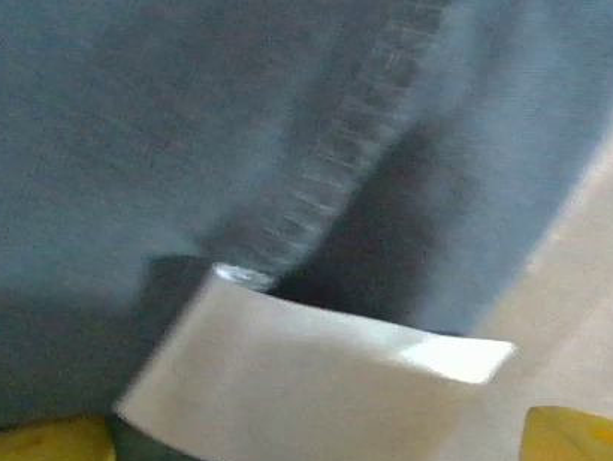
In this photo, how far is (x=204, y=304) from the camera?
8.5 cm

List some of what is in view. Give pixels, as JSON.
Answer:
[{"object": "pale tag", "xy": [307, 397]}]

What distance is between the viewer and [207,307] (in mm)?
85

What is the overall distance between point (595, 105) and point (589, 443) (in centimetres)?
5.4

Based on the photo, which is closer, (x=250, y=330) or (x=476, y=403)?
(x=250, y=330)

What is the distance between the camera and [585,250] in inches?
4.44

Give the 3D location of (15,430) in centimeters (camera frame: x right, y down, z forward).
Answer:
(-4.1, 2.8, 8.3)

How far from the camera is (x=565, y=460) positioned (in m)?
0.079

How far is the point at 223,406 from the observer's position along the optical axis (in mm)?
87

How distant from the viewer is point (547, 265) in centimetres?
11.4

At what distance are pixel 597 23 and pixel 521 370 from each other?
0.221ft

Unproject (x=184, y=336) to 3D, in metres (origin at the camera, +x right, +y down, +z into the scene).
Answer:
(-0.018, 0.015, 0.085)

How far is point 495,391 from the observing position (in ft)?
0.396

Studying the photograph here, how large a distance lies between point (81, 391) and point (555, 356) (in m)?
0.089

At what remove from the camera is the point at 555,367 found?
0.119 meters
